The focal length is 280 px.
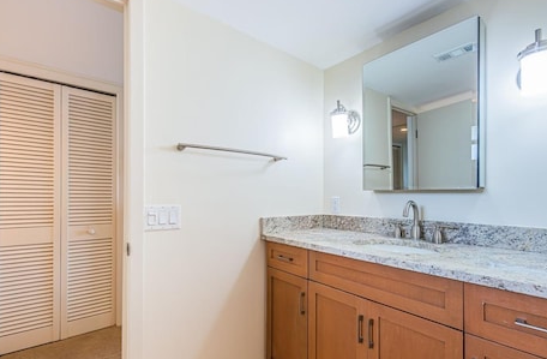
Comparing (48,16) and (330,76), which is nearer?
(48,16)

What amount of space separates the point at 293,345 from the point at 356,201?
40.2 inches

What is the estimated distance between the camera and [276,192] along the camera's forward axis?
1940 millimetres

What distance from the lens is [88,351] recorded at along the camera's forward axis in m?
2.14

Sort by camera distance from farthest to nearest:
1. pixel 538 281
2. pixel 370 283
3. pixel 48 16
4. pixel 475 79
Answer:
pixel 48 16, pixel 475 79, pixel 370 283, pixel 538 281

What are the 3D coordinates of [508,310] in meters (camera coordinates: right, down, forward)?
(0.72, 0.40, 0.80)

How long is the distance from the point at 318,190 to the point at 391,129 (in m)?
0.70

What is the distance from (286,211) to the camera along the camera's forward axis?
198cm

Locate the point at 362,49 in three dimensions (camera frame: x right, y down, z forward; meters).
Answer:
(0.63, -0.89, 1.99)

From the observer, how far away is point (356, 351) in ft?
4.03

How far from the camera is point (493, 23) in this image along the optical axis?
1.39 m

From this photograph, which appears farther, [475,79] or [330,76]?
[330,76]

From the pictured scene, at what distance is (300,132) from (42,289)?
2.37 metres

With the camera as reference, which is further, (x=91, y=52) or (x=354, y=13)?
(x=91, y=52)

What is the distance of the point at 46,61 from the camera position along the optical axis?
7.54ft

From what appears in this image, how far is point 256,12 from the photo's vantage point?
5.48 ft

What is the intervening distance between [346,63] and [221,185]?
130 centimetres

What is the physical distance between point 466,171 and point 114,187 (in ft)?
8.94

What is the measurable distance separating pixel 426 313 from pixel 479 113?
1035mm

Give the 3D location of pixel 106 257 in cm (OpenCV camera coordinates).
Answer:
(-148, 71, 255)

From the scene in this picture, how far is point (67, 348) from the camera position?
7.11ft

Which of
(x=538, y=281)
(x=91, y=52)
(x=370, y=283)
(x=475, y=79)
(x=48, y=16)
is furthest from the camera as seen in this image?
(x=91, y=52)

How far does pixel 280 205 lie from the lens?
195cm
